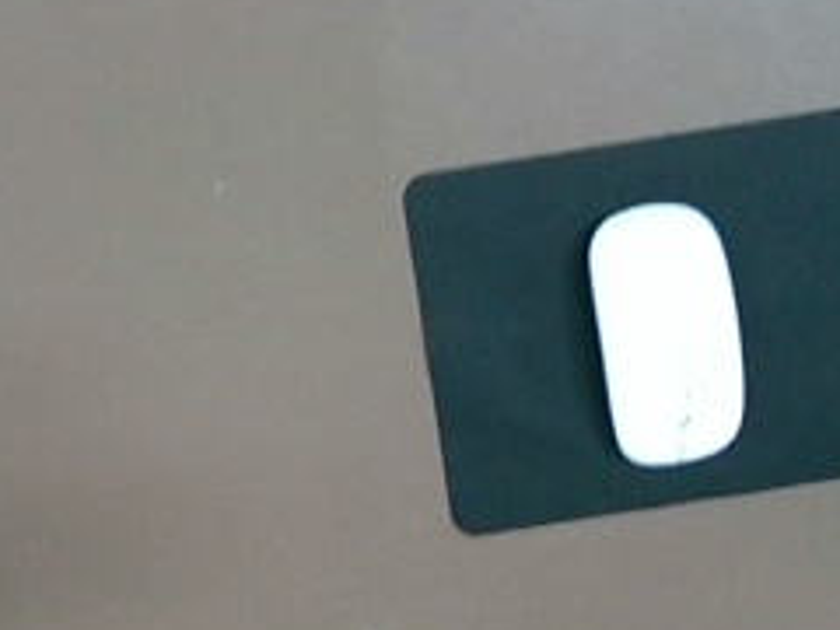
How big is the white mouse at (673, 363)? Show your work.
Physical span ≈ 11.7 cm
Edge pixels: (650, 203), (688, 463)
Span in the image = √((688 − 650)² + (463 − 203)²) = 263 px
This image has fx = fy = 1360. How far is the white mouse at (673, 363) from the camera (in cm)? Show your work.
Depth = focal length × physical span / span in the image = 1360 × 11.7 / 263 = 60.5 cm
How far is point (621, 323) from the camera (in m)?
0.59
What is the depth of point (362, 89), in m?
0.59
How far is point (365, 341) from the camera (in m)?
0.60
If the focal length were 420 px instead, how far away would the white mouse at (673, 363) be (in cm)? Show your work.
Depth = focal length × physical span / span in the image = 420 × 11.7 / 263 = 18.7 cm
